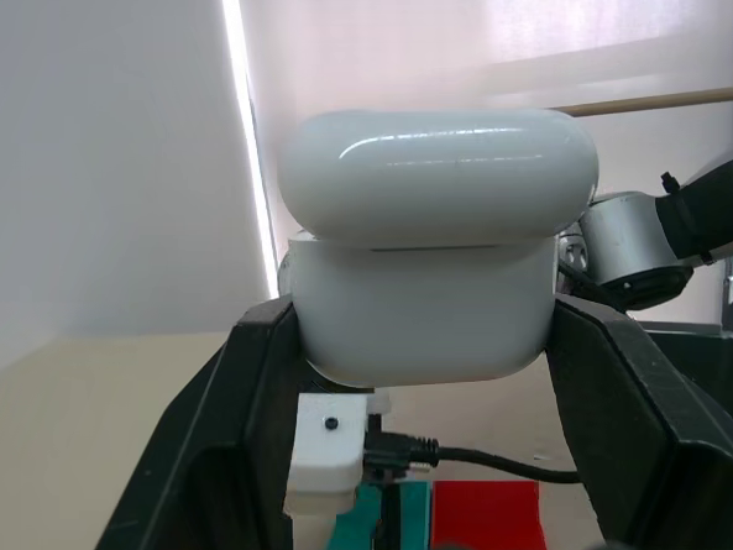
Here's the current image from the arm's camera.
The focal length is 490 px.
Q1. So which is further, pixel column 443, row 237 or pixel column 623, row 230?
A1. pixel column 623, row 230

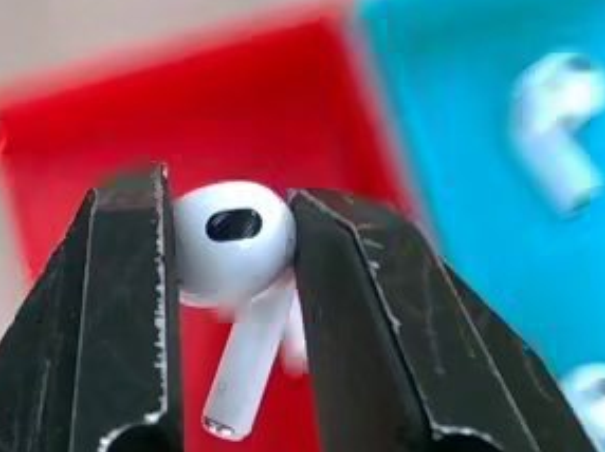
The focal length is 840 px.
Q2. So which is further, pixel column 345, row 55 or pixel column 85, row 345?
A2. pixel column 345, row 55

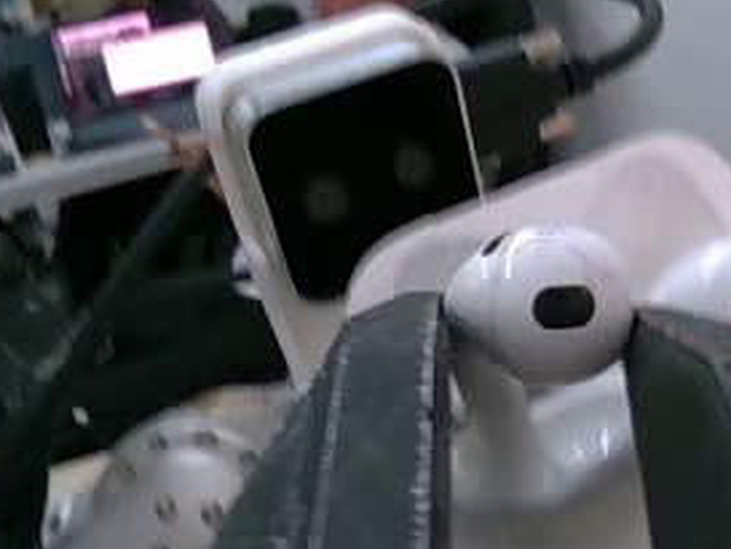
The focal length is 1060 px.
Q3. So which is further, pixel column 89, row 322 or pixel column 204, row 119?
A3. pixel column 89, row 322

